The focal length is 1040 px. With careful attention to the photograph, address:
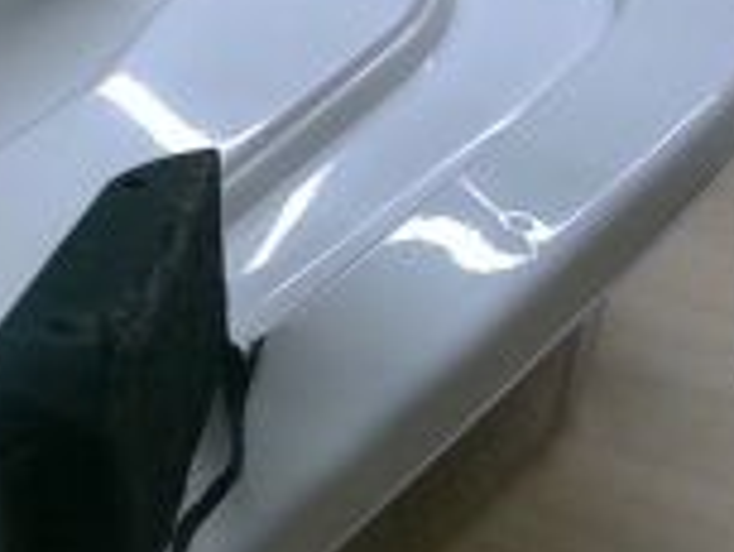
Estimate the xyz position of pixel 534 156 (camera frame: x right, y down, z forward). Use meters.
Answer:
(0.023, -0.016, 0.139)

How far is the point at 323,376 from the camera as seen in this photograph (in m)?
0.123

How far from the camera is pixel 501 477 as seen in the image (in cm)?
23.6

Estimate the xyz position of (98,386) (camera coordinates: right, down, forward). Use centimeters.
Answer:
(-1.8, 0.7, 7.1)

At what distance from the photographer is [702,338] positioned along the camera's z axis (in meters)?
0.243

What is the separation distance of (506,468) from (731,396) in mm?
53

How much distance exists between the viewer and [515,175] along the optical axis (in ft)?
0.455

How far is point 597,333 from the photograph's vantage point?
24.7 cm

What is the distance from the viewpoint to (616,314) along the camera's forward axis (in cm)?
25.0

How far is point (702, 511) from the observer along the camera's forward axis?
0.226 meters

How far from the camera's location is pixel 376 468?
12.8 cm

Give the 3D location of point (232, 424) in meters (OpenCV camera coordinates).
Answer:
(-0.014, 0.016, 0.113)

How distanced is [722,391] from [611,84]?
117 millimetres

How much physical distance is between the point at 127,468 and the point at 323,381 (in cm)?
4.9

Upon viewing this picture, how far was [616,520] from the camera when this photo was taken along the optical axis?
8.97 inches
